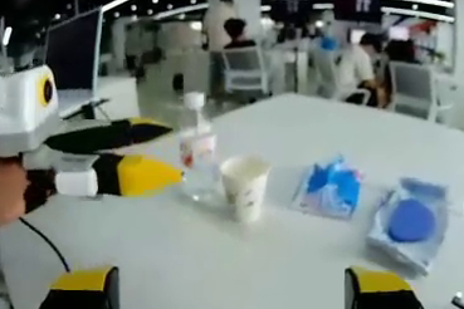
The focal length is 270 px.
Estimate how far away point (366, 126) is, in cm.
75.7
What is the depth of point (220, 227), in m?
0.385
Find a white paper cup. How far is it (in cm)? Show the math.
Position in the image: (250, 168)
Edge pixels: (245, 156), (245, 221)
Apparent span = 221 − 156 = 65 px
Real span ≈ 10.0 cm
Depth = focal length × real span / apparent span = 270 × 10.0 / 65 = 41.5 cm
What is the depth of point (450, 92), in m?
1.987
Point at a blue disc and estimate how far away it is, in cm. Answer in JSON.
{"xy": [413, 222], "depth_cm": 32.9}
